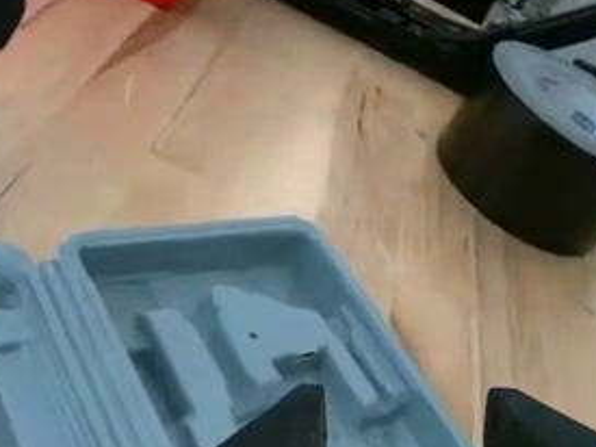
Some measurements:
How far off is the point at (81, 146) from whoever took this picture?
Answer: 344 mm
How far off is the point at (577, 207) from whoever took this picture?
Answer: 431 mm
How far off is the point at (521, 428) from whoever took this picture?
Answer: 87 mm
